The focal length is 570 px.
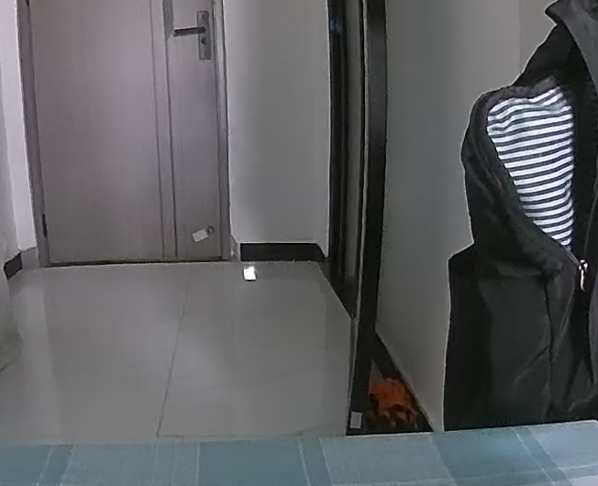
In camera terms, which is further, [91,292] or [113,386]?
[91,292]

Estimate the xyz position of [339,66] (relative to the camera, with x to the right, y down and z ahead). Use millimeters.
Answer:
(169, -655, 2018)

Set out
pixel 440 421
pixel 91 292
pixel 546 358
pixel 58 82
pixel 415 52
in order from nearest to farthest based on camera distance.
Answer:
1. pixel 546 358
2. pixel 440 421
3. pixel 415 52
4. pixel 91 292
5. pixel 58 82

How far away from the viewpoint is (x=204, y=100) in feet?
7.482

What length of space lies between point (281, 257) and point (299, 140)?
0.506 meters

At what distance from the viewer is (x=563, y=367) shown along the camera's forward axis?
419 millimetres

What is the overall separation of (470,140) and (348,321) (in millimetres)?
1444

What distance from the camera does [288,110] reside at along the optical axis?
2.322m

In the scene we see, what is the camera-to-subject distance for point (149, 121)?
7.447 feet

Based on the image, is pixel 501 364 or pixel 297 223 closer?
pixel 501 364

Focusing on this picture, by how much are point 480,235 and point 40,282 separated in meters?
2.006

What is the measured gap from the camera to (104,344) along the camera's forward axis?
148.4 cm

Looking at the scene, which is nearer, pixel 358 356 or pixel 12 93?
pixel 358 356

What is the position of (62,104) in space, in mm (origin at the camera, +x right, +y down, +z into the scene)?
(-940, -633, 2204)

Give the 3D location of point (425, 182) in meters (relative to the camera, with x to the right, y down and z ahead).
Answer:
(0.246, -0.125, 1.091)

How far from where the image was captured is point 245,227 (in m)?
2.402

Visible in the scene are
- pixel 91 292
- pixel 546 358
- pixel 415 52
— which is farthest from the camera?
pixel 91 292

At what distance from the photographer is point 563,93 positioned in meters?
0.413

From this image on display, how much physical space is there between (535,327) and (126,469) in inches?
12.95

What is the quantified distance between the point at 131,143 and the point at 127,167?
0.104 m

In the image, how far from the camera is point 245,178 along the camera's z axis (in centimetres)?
236.3

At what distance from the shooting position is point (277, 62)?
2280 mm

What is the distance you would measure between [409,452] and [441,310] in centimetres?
75.1
